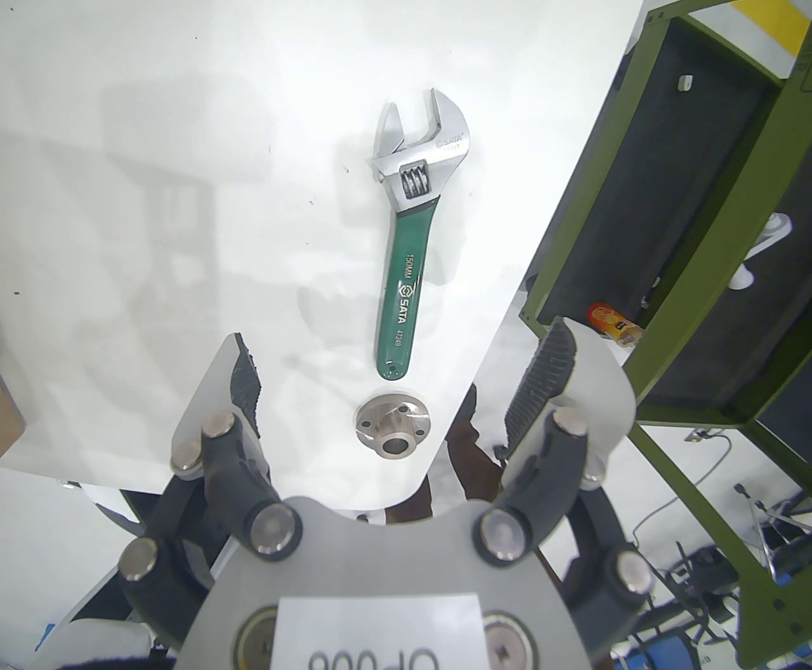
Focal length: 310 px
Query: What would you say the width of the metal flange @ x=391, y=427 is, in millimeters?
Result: About 47 mm
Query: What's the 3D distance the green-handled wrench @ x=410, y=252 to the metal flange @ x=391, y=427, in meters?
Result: About 0.119 m
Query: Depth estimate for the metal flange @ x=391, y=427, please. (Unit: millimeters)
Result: About 206 mm
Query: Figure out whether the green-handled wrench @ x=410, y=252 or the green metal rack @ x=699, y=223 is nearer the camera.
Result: The green-handled wrench
